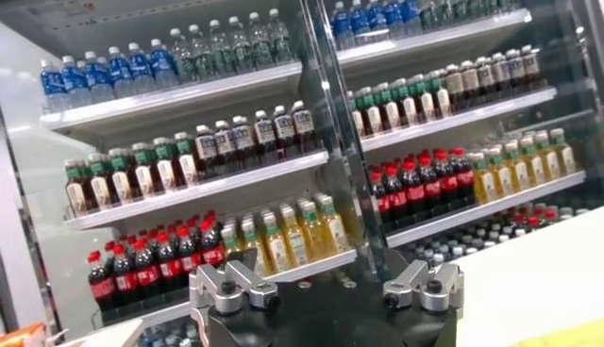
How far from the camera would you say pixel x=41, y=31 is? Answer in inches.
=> 43.1 inches
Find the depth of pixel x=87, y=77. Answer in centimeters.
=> 101.5 centimeters
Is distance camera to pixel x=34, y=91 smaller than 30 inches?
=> No
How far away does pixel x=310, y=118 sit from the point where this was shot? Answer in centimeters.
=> 111.0 centimeters
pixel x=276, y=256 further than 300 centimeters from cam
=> No
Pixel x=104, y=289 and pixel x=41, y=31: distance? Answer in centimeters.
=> 92.7 centimeters
